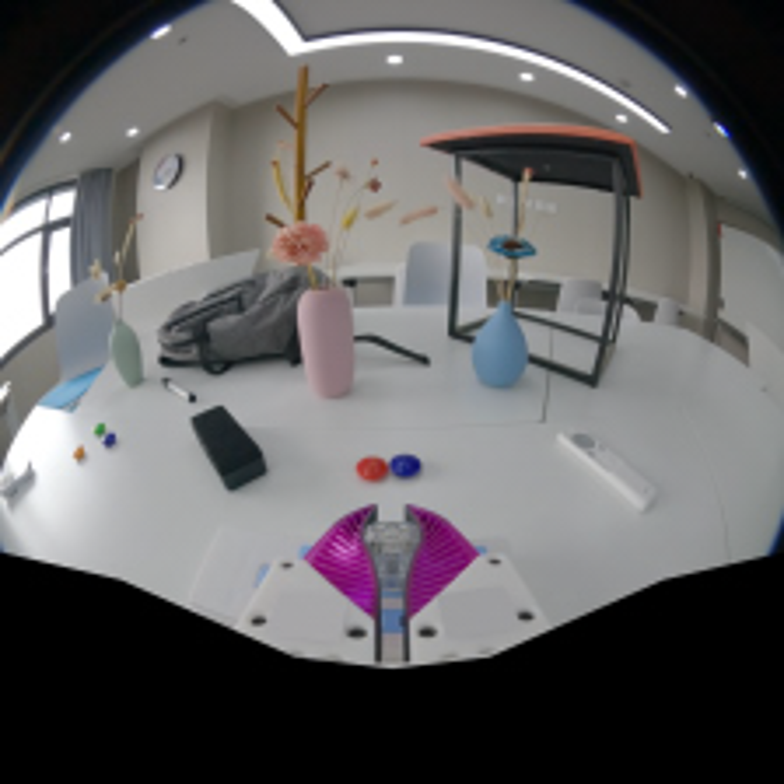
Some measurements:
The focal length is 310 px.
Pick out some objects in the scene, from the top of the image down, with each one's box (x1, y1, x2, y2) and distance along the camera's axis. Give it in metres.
1. gray backpack: [158, 266, 308, 374]; 0.518 m
2. pink vase: [298, 287, 354, 399]; 0.386 m
3. blue vase: [472, 301, 528, 388]; 0.426 m
4. black rectangular case: [192, 406, 266, 490]; 0.281 m
5. white remote control: [560, 430, 654, 511]; 0.291 m
6. blue candy: [388, 455, 420, 480]; 0.293 m
7. red candy: [357, 458, 388, 483]; 0.291 m

